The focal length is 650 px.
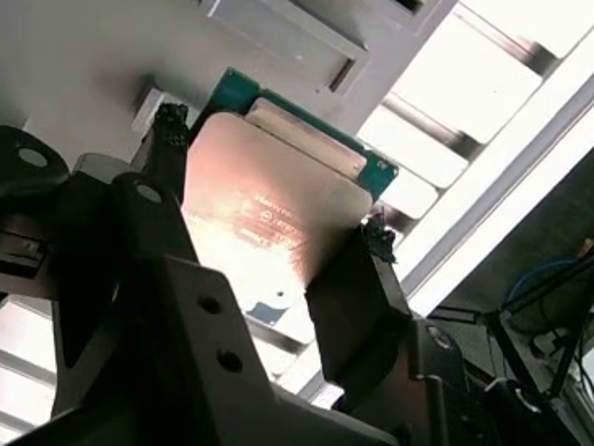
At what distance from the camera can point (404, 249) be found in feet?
0.940

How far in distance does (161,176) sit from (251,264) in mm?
39

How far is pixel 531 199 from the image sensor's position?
0.279 metres

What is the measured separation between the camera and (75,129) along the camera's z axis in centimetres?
23.5

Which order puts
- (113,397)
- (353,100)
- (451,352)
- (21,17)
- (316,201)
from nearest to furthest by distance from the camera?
(113,397) → (451,352) → (316,201) → (21,17) → (353,100)

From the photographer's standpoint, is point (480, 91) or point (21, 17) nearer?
point (21, 17)

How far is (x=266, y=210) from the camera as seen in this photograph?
5.77 inches

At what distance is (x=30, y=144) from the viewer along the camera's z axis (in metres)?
0.106

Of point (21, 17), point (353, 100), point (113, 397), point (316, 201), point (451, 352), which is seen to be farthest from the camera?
point (353, 100)

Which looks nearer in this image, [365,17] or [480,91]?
[365,17]

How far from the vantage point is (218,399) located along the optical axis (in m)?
0.070

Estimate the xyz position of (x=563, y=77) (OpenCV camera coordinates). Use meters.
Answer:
(0.098, -0.054, 0.254)

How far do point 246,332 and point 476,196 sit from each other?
0.208 m

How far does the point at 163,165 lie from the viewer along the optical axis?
0.407 feet

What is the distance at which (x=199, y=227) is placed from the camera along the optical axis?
14.3 cm

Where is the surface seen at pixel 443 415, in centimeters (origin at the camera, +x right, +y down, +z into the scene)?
(2.1, 2.7, 9.4)

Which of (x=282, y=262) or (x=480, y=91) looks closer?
(x=282, y=262)

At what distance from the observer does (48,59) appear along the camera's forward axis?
222 mm

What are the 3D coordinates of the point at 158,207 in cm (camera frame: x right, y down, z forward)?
(-2.3, -0.3, 10.6)

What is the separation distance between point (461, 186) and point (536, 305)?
46.20 inches

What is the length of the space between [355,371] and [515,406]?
0.031 metres

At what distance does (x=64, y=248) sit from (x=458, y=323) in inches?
49.63
